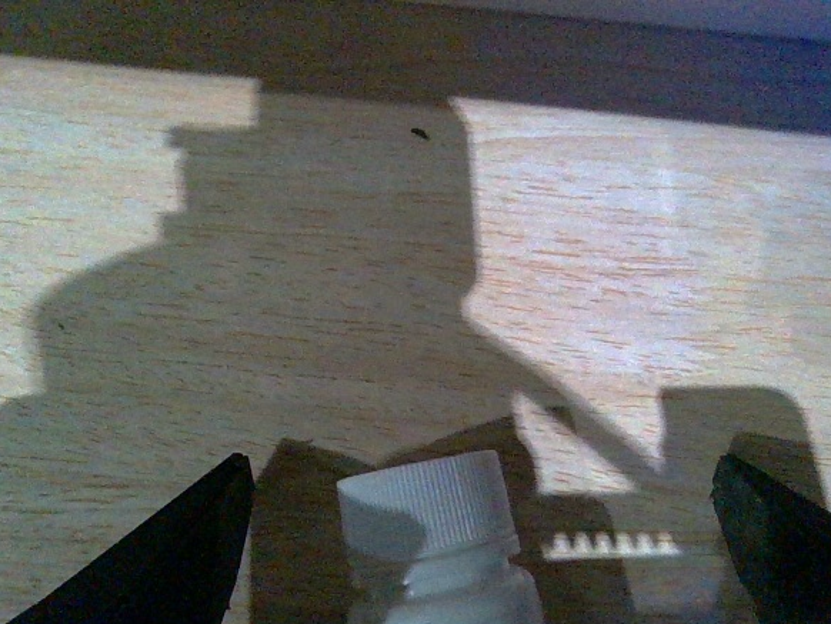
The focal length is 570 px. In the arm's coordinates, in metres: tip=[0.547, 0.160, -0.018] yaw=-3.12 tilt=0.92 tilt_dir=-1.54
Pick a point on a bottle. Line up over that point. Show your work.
Bottle: pixel (447, 613)
Spot straight below the gripper: (477, 477)
Offset right in the image ~ -0.005 m
Offset up in the image ~ -0.022 m
Image right, in the arm's axes = (cos(yaw), sin(yaw)) = (cos(-3.12), sin(-3.12)) = (-1.000, -0.022)
Image up, in the arm's axes = (-sin(yaw), cos(yaw)) = (0.022, -1.000)
Move = offset right * image right + offset up * image up = -0.005 * (-1.000, -0.022) + (-0.022) * (0.022, -1.000) = (0.005, 0.022) m
Goal = tip + move = (0.547, 0.160) + (0.005, 0.022) = (0.552, 0.182) m
Distance to move = sqrt(0.005**2 + 0.022**2) = 0.023 m
Already lined up (within 0.02 m)? 0.023 >= 0.02, so no
